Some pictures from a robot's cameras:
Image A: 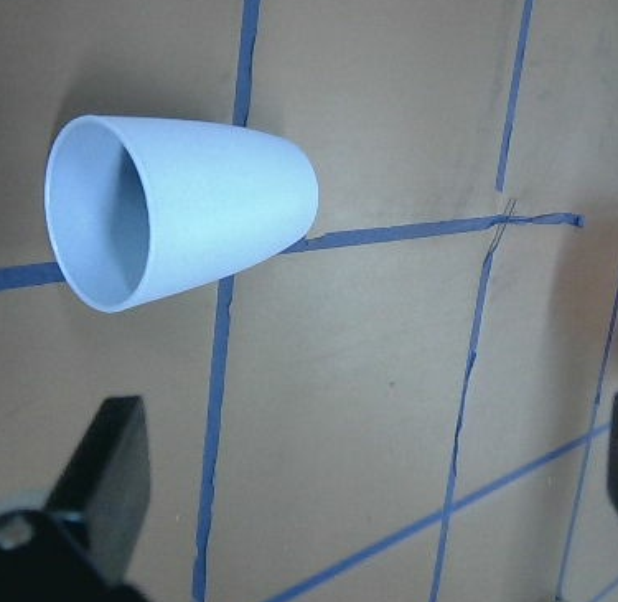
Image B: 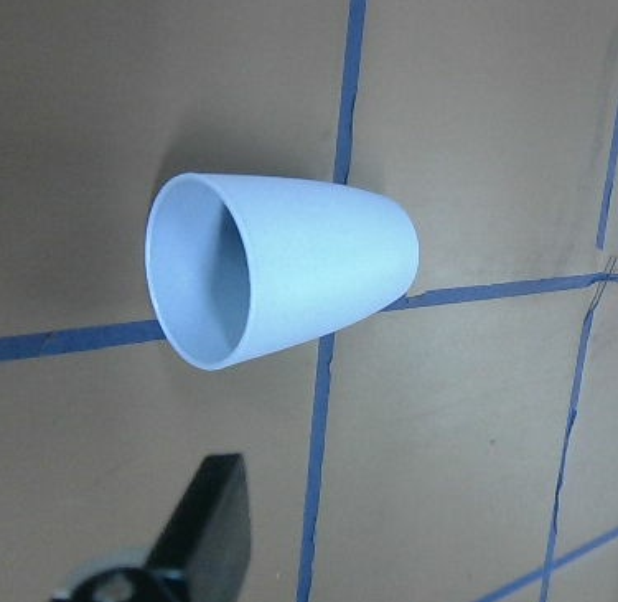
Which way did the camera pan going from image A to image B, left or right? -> left
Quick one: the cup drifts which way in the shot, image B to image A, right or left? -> left
